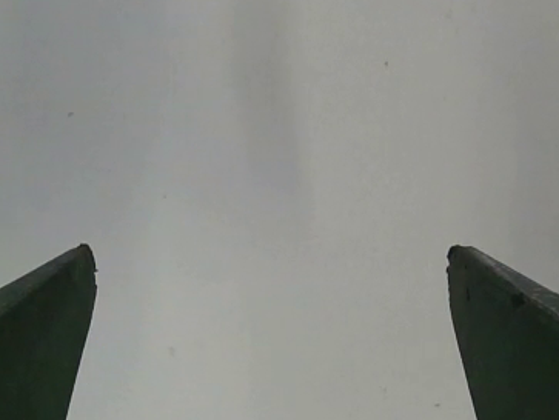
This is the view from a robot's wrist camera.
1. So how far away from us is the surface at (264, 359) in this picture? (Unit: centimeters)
Around 31.2 cm.
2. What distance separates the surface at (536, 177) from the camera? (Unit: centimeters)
About 32.6 cm.
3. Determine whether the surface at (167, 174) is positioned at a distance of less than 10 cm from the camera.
No
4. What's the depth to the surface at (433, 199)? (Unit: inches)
Its depth is about 12.4 in.
